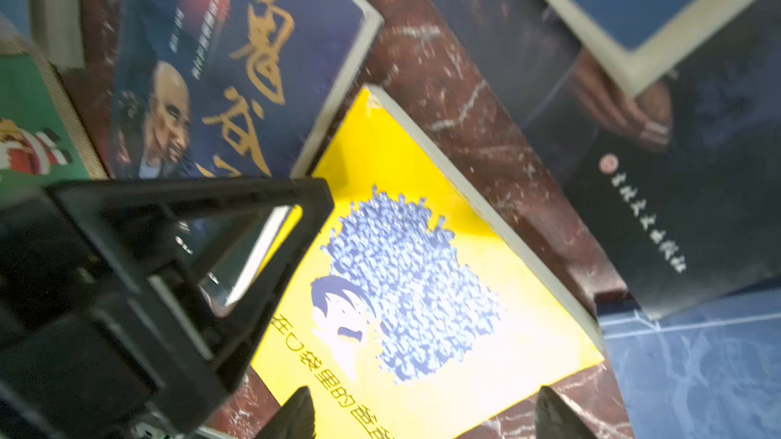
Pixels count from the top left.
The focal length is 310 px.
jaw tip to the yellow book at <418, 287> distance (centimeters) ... 6.3
